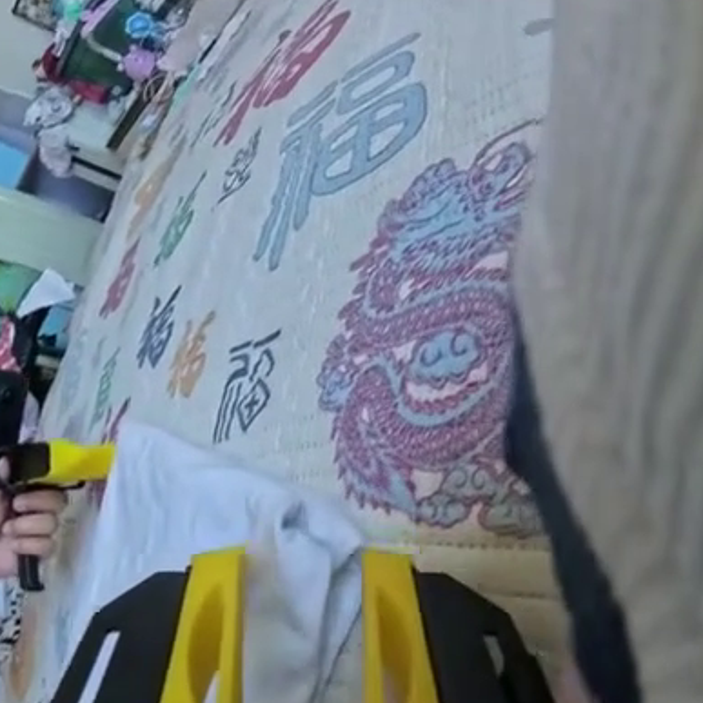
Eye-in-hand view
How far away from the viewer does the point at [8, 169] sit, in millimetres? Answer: The point at [8, 169] sits about 2221 mm away.
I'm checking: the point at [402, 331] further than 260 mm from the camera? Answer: no
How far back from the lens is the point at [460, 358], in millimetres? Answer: Close to 156 mm.
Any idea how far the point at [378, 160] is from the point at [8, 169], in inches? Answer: Just about 107.0 in.
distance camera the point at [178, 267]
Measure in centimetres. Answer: 40.6 cm or so.
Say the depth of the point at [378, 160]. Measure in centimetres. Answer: Looks like 23.9 cm.
